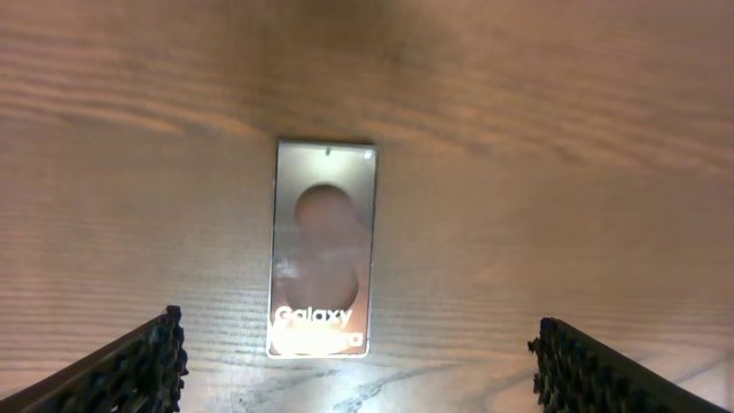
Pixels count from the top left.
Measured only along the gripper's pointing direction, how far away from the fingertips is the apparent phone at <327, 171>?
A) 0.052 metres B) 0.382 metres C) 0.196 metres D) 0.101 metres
C
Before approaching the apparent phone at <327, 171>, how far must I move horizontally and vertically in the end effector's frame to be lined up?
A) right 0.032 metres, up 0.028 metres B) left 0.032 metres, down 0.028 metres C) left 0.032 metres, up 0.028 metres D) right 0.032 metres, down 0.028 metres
B
